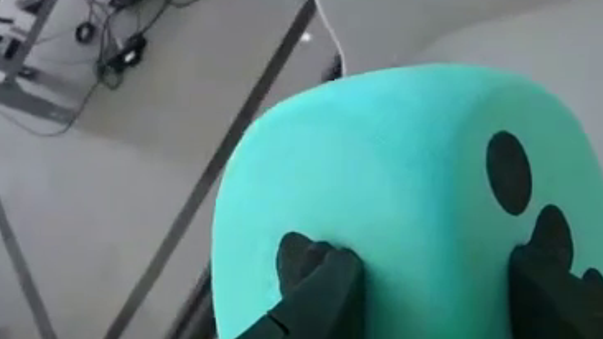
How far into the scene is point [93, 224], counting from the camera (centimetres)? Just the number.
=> 213.4
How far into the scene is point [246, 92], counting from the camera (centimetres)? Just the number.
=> 175.4
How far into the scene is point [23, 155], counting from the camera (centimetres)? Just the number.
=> 271.6
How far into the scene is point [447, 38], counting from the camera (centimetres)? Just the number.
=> 25.2
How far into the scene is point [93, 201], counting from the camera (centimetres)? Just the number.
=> 218.3
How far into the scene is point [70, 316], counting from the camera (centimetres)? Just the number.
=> 205.8
